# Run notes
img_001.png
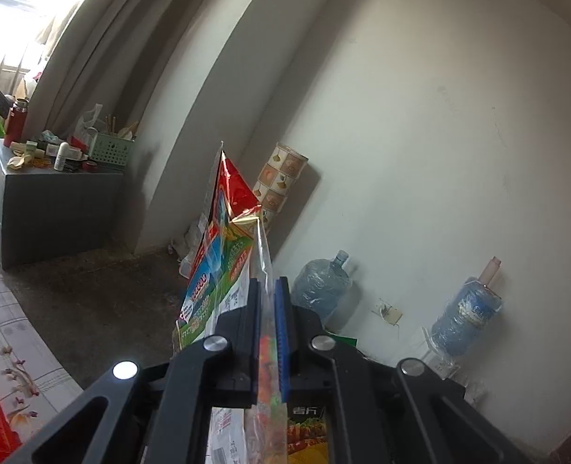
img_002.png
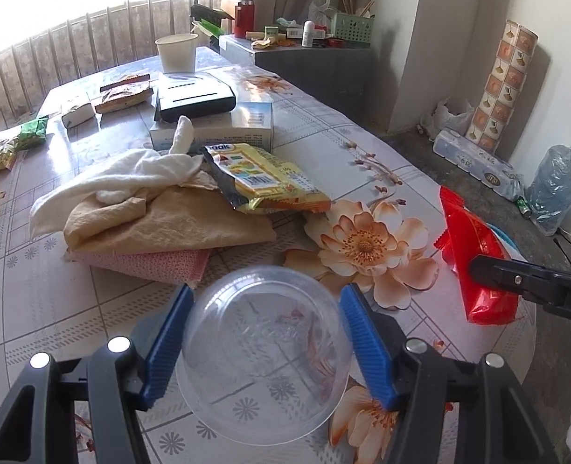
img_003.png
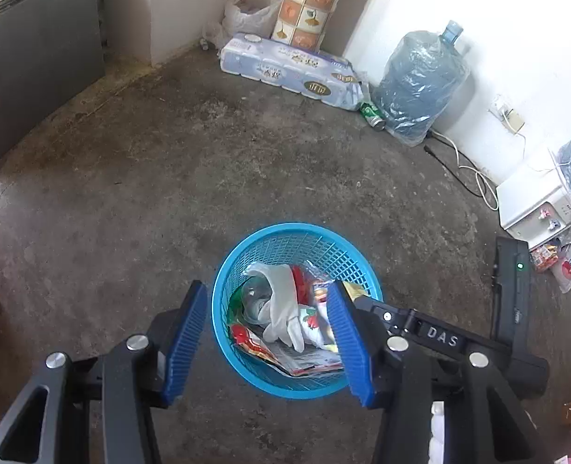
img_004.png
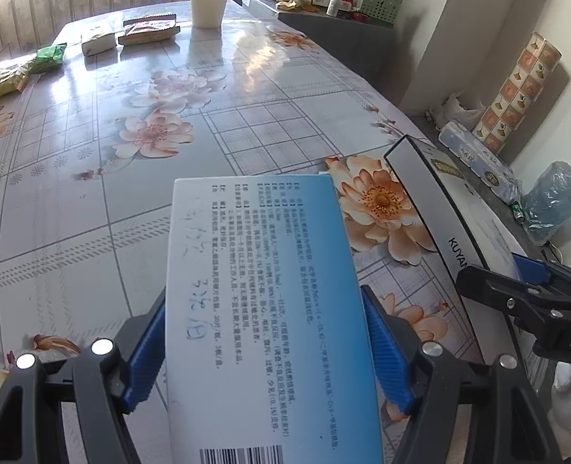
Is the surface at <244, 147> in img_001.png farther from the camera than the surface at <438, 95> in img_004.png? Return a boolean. true
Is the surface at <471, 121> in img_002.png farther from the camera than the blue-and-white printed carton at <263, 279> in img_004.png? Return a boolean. true
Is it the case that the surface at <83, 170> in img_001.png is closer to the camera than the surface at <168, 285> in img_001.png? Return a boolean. true
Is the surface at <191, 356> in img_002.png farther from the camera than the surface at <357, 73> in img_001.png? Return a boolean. false
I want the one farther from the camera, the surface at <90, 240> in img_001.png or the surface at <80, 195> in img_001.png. the surface at <90, 240> in img_001.png
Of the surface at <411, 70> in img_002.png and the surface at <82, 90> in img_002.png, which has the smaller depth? the surface at <82, 90> in img_002.png
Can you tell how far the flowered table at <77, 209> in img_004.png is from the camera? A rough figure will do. ~167 millimeters
